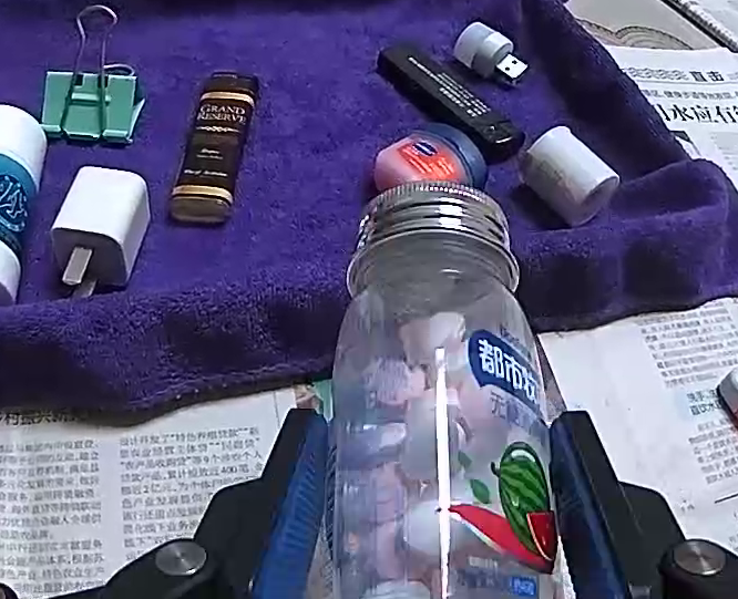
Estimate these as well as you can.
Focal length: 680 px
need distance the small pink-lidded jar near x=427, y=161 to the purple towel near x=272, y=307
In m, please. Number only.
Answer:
0.093
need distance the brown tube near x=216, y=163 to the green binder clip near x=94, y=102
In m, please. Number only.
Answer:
0.062
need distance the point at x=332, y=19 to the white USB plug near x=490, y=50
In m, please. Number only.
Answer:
0.086
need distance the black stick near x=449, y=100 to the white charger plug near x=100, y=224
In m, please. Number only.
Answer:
0.161
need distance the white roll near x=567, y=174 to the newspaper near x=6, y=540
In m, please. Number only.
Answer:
0.233
